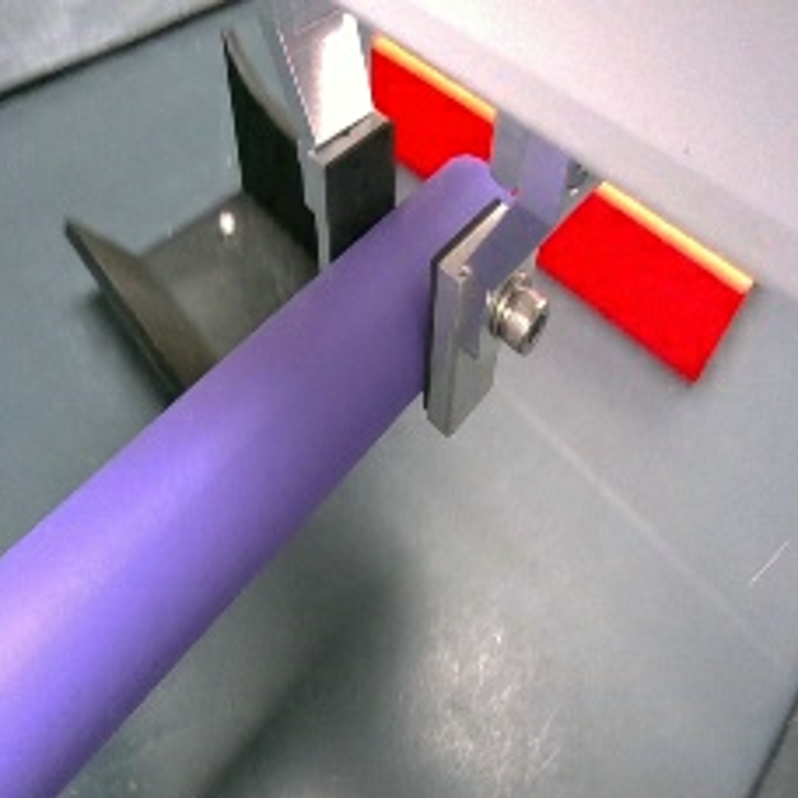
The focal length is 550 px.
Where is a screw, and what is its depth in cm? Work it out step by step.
Location: (519, 313)
Opposite edges: (493, 299), (543, 324)
Apparent size = √((543 - 493)² + (324 - 299)²) = 56 px
True size ≈ 1.2 cm
Depth = focal length × true size / apparent size = 550 × 1.2 / 56 = 11.8 cm
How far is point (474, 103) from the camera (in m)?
0.295
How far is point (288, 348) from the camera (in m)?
0.114
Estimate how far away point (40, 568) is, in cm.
9.4
